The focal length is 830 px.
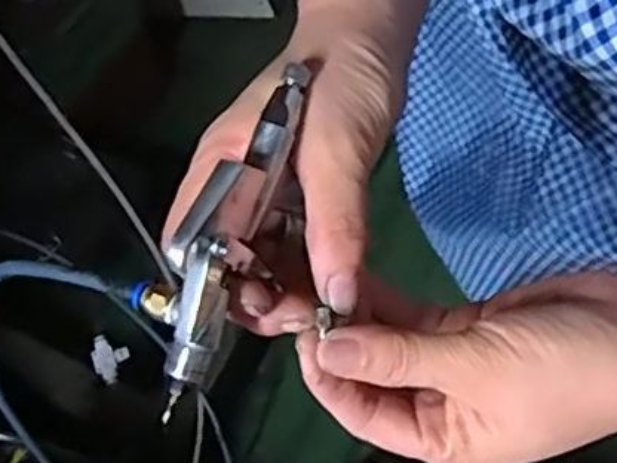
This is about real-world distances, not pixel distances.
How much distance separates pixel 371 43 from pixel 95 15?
1.041m

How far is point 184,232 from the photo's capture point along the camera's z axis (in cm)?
26.6

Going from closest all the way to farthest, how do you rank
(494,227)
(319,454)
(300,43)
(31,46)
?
(300,43), (494,227), (31,46), (319,454)

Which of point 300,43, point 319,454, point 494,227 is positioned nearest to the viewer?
point 300,43

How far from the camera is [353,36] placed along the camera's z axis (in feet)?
1.021

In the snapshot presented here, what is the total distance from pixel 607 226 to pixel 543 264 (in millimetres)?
65

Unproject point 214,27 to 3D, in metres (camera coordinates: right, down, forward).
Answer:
(-0.181, -0.391, 1.598)

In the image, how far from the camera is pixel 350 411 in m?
0.308

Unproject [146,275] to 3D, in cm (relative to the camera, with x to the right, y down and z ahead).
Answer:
(-25.1, 6.8, 128.6)

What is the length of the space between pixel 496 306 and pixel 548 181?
1.049 ft

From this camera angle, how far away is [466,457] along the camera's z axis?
304mm

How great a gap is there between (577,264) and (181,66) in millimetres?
1079

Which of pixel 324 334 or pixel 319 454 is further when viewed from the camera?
pixel 319 454

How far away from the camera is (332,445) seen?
4.181 feet

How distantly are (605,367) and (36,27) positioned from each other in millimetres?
1068

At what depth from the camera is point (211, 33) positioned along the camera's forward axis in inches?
62.61

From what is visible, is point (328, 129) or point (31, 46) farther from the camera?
point (31, 46)

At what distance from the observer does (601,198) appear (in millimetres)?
590

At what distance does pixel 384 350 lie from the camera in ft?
0.971

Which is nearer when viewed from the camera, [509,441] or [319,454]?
[509,441]

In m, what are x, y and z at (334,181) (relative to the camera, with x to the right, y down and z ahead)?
(0.009, -0.018, 0.295)

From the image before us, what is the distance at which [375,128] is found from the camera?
305 millimetres
